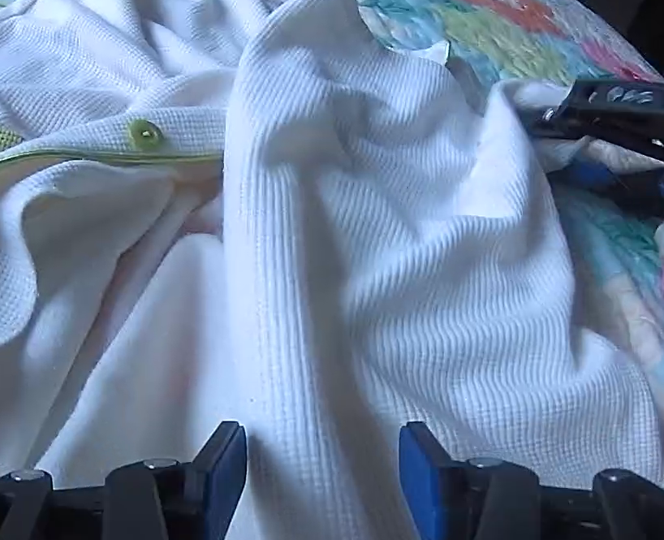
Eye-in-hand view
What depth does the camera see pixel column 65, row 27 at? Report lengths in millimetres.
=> 308 mm
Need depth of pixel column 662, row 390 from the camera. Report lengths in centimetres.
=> 28.1 cm
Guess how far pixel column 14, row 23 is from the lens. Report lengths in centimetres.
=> 31.6 cm
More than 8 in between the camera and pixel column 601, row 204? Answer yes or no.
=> yes
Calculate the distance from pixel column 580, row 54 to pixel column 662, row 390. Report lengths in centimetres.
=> 45.1 cm
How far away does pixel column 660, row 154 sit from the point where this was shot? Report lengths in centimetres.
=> 28.0 cm
